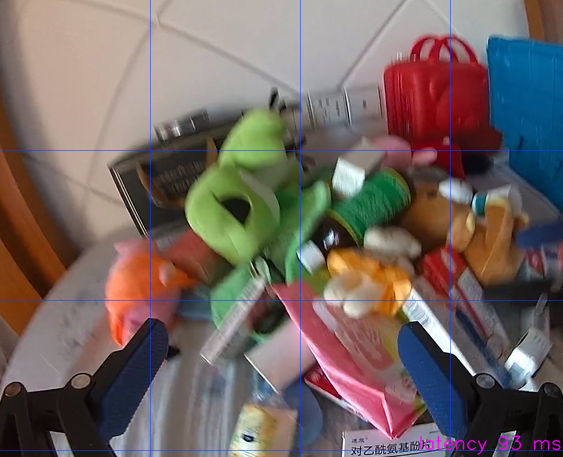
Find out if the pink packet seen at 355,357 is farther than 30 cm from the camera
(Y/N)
N
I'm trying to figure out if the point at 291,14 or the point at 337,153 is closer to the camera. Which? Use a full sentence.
Of the point at 337,153 and the point at 291,14, the one nearer the lens is the point at 291,14.
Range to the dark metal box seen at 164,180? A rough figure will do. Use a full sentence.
The dark metal box seen at 164,180 sits 48 cm from the camera.
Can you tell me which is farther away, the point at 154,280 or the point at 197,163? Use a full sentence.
Of the point at 154,280 and the point at 197,163, the one sitting further away is the point at 197,163.
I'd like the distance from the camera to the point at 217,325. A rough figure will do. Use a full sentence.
Seen from the camera, the point at 217,325 lies at a depth of 30 cm.
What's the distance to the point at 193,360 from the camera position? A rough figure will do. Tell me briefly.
The point at 193,360 sits 28 cm from the camera.
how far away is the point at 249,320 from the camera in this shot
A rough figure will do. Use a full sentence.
In camera coordinates, the point at 249,320 has a depth of 28 cm.
